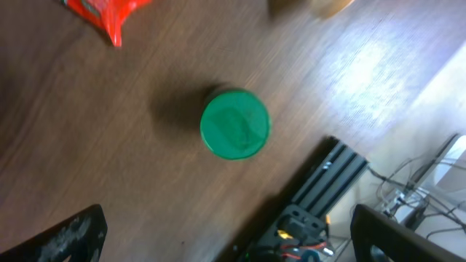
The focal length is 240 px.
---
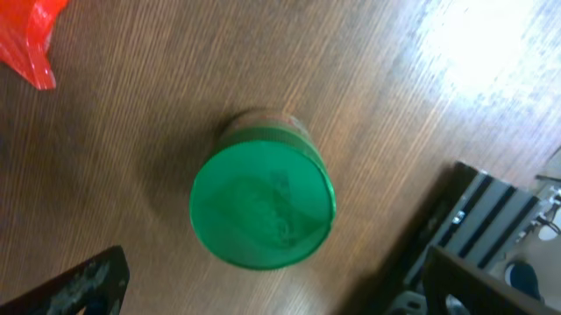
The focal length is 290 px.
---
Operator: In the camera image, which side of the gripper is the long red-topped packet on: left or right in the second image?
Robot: Left
